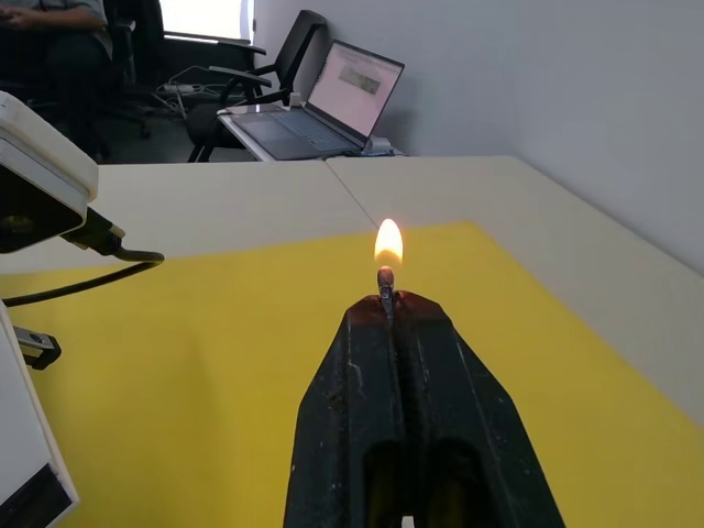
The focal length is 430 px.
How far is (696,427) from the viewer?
0.324 meters

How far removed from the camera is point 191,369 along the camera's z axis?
0.942ft

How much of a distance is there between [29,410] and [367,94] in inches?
44.33

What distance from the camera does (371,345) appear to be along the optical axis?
0.239 feet

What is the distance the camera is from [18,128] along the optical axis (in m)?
0.139

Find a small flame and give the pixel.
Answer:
[387,242]

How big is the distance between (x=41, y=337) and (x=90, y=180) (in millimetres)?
77

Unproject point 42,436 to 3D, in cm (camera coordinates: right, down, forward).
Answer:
(-8.1, 4.5, 11.2)

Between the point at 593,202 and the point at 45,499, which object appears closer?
the point at 45,499

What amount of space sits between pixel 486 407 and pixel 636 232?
2.367 feet

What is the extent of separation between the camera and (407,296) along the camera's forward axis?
0.300 feet

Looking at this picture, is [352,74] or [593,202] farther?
[352,74]

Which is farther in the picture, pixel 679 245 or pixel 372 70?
pixel 372 70

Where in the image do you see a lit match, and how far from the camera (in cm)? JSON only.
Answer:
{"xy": [387, 287], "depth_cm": 9.5}

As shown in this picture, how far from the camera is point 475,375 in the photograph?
0.226 feet

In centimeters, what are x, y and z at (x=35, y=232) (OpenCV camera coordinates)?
(-12.3, -1.2, 16.6)

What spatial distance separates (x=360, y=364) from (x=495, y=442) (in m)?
0.023

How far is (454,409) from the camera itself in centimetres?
6.3

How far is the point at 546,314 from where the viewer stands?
1.350 feet
